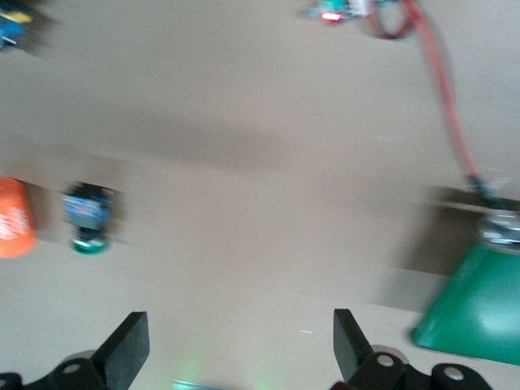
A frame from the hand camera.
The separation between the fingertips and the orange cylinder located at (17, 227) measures 323 millimeters.
